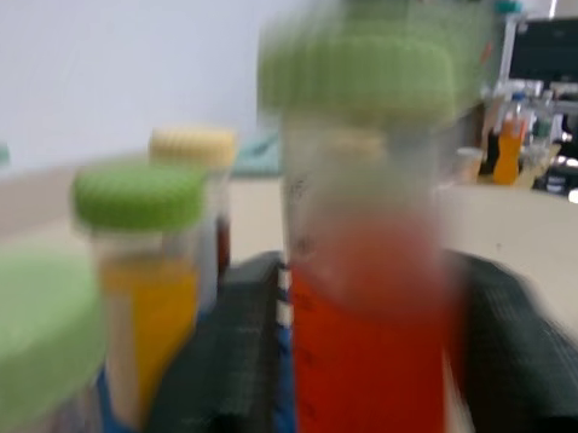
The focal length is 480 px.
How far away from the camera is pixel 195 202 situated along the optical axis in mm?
132

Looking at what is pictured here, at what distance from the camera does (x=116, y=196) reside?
0.119 metres

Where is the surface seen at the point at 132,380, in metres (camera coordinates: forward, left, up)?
(0.140, 0.045, -0.048)

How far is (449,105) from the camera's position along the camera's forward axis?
73 mm

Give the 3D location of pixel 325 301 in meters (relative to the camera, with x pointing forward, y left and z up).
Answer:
(0.082, -0.006, -0.015)

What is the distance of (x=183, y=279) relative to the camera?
139 millimetres

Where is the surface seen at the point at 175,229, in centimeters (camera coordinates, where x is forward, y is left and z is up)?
(13.0, 3.0, -0.4)

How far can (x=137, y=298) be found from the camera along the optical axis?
0.132 m

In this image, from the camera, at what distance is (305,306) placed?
0.086m

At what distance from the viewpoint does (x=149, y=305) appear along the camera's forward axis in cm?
13.3

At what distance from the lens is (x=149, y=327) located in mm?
136

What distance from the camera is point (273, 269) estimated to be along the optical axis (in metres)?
0.096
